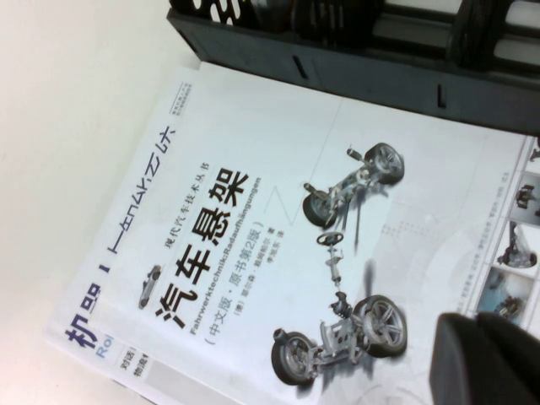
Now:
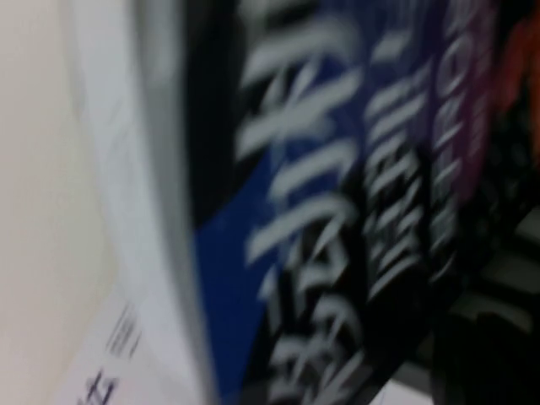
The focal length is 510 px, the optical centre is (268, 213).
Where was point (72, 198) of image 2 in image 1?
[133, 35]
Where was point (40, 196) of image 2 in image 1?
[110, 36]
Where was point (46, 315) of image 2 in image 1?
[127, 114]
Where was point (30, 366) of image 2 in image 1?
[121, 145]
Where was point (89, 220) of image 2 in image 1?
[147, 48]
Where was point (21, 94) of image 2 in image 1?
out of view
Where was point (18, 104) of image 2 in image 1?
out of view
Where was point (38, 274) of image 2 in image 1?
[117, 89]
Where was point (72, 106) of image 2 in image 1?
out of view
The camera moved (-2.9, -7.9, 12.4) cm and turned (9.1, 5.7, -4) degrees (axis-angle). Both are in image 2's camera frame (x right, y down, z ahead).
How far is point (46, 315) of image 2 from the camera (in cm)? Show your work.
Same point in image 1: (127, 114)
Lens distortion: small
Corrected for the turn = (127, 114) rotated by (-9.1, -5.7, 4) degrees = (79, 183)
Disparity in y = 183 - 315 = -132 px
Pixels from centre = 183 - 213 = -30 px
Depth = (focal length * move down - pixels from centre * move ahead) / disparity = (510 * (-7.9) - (-30) * 12.4) / (-132) = (-4029 - (-372)) / (-132) = -3657 / (-132) = 27.7 cm
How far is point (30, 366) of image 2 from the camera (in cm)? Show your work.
Same point in image 1: (121, 145)
Lens distortion: small
Corrected for the turn = (121, 145) rotated by (-9.1, -5.7, 4) degrees = (68, 213)
Disparity in y = 213 - 366 = -153 px
Pixels from centre = 213 - 213 = 0 px
Depth = (focal length * move down - pixels from centre * move ahead) / disparity = (510 * (-7.9) - 0 * 12.4) / (-153) = (-4029 - 0) / (-153) = -4029 / (-153) = 26.3 cm
